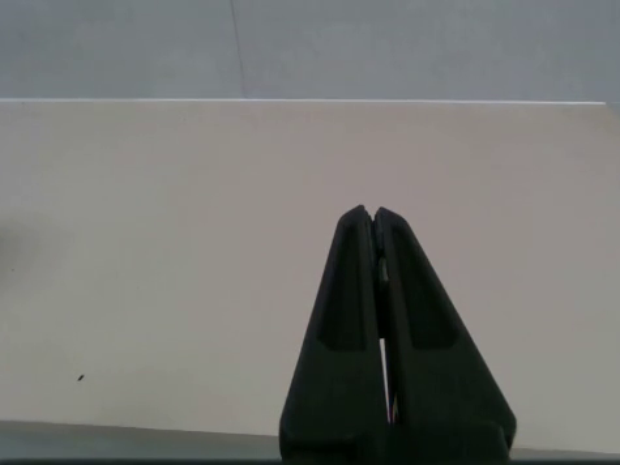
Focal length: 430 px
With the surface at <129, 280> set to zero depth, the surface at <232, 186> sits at 9.5 cm.
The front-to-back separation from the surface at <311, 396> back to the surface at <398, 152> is 49.5 cm.
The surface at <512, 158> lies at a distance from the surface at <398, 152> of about 14.9 cm.
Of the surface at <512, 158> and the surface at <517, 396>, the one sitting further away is the surface at <512, 158>.
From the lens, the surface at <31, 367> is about 37.7 cm away.
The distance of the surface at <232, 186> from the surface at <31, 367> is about 27.0 cm.
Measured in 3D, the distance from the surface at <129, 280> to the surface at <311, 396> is 41.2 cm.
